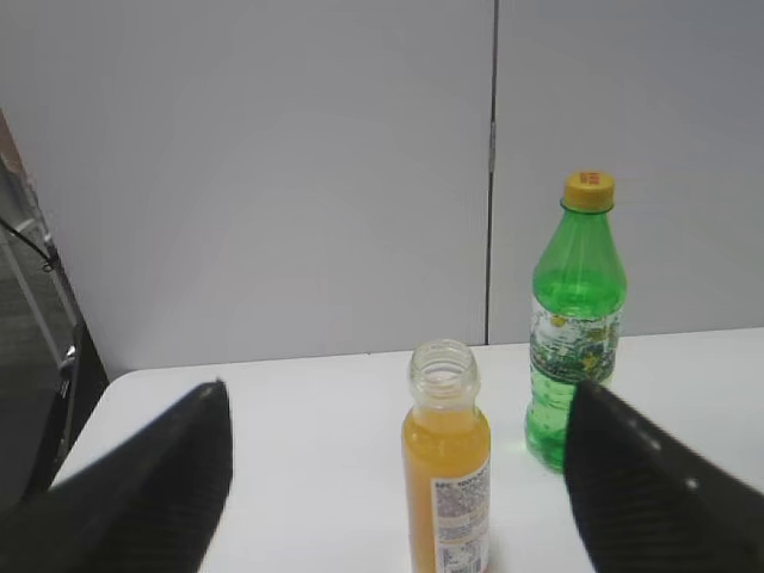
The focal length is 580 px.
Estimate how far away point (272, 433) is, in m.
0.526
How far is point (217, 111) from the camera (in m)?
0.484
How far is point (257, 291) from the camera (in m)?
0.575
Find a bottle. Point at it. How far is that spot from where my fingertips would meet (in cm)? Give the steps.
Where the fingertips would meet: pixel (396, 427), depth ≈ 12.0 cm
Bottle: pixel (447, 432), depth ≈ 32.9 cm
Ahead = object depth - fingertip depth = 32.9 - 12.0 = 20.9 cm
Right of the fingertips ≈ 3.2 cm
Down from the fingertips ≈ 5.9 cm
Total distance = √(ahead² + right² + down²) = √(20.9² + 3.2² + 5.9²) = 22.0 cm
